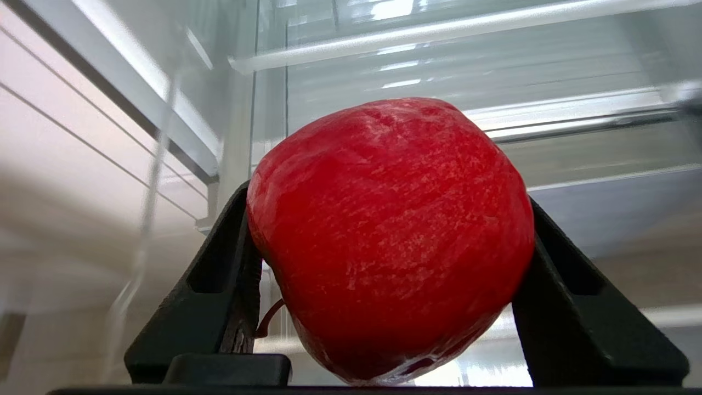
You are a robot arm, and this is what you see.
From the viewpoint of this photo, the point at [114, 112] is 15 in away.
